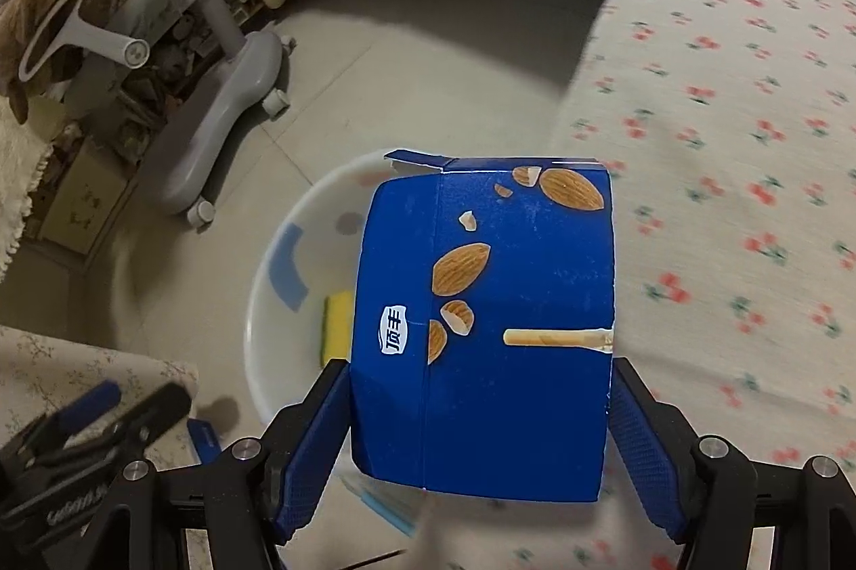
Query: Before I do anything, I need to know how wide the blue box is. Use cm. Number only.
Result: 7.0
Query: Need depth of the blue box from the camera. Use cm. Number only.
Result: 11.0
